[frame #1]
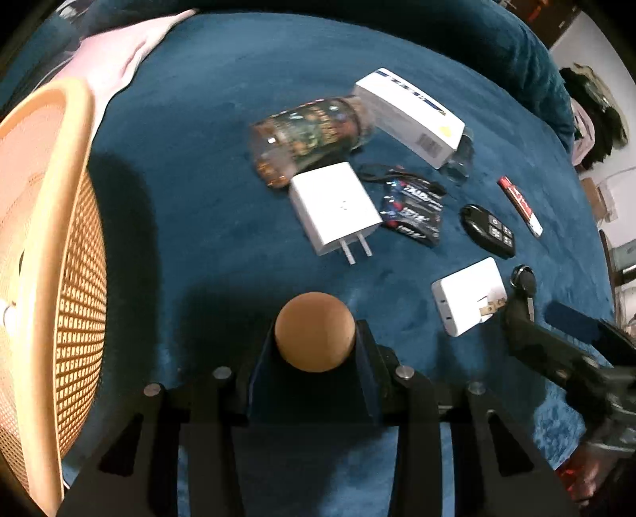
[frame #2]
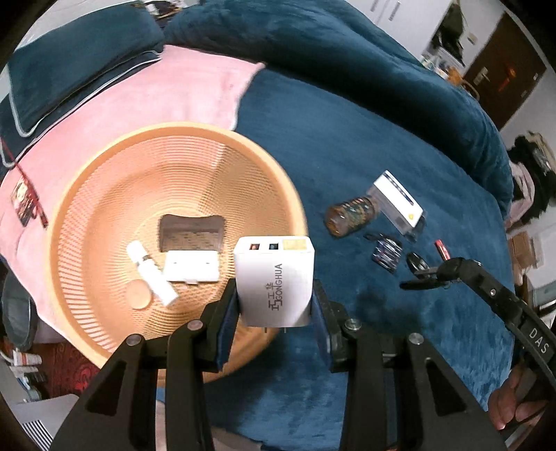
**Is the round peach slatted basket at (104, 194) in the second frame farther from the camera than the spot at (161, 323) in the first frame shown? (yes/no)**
yes

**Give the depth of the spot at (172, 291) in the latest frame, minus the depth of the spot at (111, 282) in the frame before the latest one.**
10.3 centimeters

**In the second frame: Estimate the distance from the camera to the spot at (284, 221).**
21.0 centimeters

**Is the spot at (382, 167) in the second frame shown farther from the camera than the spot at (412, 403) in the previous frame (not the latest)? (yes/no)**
yes

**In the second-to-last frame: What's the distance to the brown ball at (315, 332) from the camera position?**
10.8 centimeters

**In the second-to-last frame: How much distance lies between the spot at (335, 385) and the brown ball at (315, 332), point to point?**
4.3 centimeters

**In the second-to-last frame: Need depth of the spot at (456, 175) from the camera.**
19.3 centimeters

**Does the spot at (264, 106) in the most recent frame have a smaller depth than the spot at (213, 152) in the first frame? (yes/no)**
no

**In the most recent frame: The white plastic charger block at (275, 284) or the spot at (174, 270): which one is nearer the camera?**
the white plastic charger block at (275, 284)

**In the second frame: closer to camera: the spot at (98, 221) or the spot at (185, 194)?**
the spot at (98, 221)

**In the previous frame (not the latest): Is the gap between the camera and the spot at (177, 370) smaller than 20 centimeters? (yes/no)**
yes

